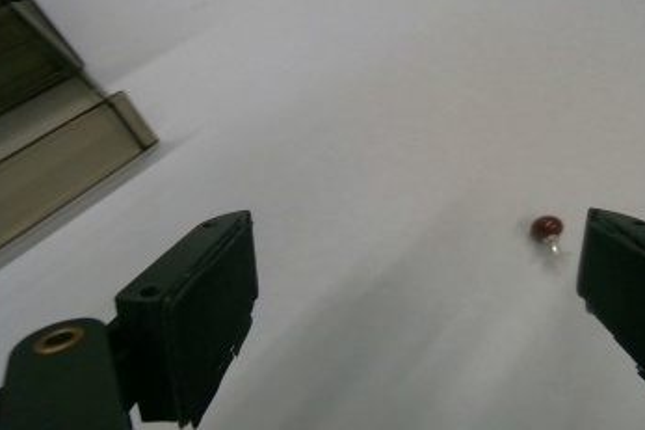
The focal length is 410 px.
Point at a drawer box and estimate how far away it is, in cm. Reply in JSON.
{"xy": [47, 159], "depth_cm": 13.9}
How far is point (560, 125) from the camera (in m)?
0.182
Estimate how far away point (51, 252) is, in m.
0.148
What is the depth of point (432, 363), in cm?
13.1
